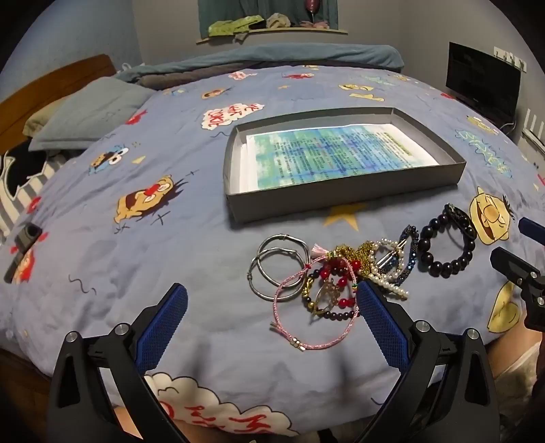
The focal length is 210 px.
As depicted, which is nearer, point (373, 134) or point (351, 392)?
point (351, 392)

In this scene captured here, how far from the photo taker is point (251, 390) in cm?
12.4

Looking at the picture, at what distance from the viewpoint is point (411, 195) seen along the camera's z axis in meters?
0.20

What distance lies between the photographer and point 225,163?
231 mm

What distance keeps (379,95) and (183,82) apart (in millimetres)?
1008

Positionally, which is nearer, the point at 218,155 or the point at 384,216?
the point at 384,216

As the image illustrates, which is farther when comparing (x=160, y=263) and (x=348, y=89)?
(x=348, y=89)

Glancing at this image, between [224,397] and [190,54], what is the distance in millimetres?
2547

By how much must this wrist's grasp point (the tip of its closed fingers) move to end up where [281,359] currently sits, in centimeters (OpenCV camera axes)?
(0.7, 6.8, 0.8)

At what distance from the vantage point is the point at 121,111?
0.58 metres

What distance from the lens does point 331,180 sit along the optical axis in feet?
0.57

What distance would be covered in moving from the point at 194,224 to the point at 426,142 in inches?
13.55

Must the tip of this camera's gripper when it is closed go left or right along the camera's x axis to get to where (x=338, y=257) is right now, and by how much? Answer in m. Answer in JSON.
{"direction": "right", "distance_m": 0.056}

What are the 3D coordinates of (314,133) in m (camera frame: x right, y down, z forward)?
(0.069, -0.148, 0.313)

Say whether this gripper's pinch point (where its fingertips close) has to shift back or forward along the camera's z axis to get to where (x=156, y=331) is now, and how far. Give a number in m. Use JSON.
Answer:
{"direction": "back", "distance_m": 0.060}

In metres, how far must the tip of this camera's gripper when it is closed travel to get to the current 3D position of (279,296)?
0.05

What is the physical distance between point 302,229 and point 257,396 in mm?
153

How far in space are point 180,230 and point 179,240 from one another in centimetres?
1.3

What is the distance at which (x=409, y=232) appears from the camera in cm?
18.2

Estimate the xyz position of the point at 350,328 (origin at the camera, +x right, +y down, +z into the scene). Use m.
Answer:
(0.065, 0.085, 0.150)

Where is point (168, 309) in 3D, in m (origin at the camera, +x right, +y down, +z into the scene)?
(-0.049, 0.040, 0.085)

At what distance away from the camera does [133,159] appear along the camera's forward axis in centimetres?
34.7

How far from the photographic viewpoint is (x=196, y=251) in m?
0.18

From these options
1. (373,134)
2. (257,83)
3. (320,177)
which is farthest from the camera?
(257,83)

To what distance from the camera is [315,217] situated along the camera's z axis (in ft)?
0.66

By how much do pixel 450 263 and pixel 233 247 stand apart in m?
0.23

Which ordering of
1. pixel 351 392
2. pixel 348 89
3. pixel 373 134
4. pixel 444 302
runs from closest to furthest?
pixel 351 392 → pixel 444 302 → pixel 373 134 → pixel 348 89
